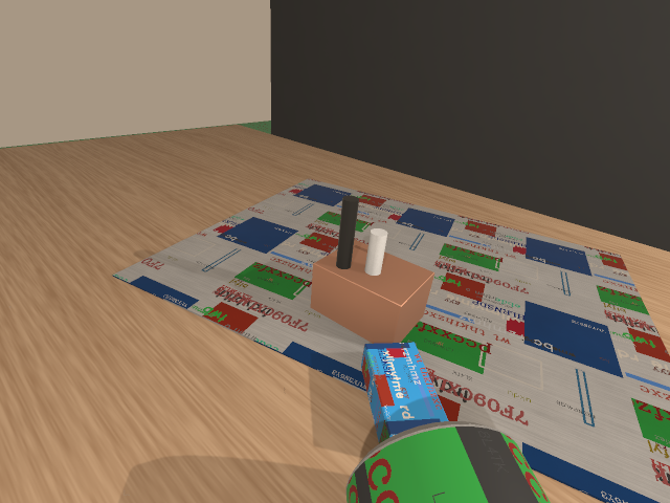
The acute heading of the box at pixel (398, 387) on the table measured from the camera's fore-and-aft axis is 10°.
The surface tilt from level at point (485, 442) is 14°.
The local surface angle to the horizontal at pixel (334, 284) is 90°.
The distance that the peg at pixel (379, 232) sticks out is 0.033 m.
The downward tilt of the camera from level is 30°.
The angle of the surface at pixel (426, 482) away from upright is 64°.
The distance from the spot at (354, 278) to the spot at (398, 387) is 0.084 m.
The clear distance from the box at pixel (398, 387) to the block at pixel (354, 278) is 0.011 m.
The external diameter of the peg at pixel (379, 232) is 0.012 m.
